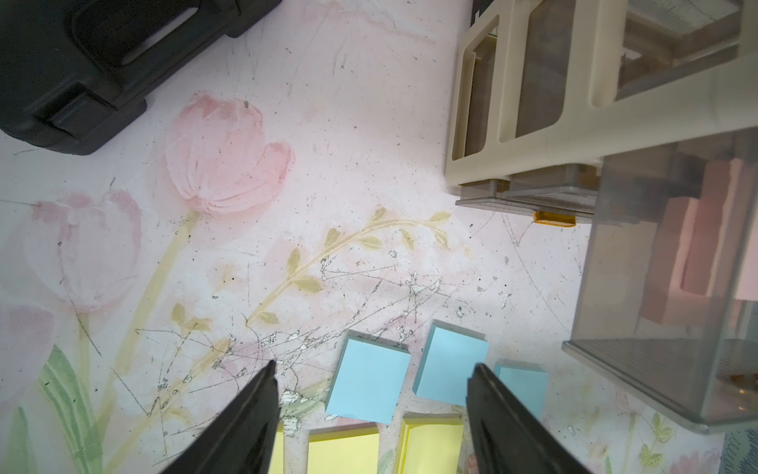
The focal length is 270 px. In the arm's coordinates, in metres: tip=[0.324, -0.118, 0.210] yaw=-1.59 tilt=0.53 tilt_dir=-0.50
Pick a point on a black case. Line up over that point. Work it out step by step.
Black case: at (72, 94)
Spot straight below the gripper: (326, 280)
Gap right in the picture ≈ -0.175 m
Gap up in the picture ≈ 0.137 m
Picture right, in the arm's axes = (cos(yaw), sin(yaw)) = (cos(-1.59), sin(-1.59)) = (-0.019, -1.000)
Picture up, in the arm's axes = (-sin(yaw), cos(yaw)) = (1.000, -0.019)
Move = gap right × picture right + gap up × picture up = -0.175 × (-0.019, -1.000) + 0.137 × (1.000, -0.019) = (0.140, 0.172) m
Target = tip + move = (0.324, -0.118) + (0.140, 0.172) = (0.464, 0.054) m
Length of the move = √(0.140² + 0.172²) = 0.222 m
Lined up to begin with (within 0.02 m)? 0.222 ≥ 0.02, so no
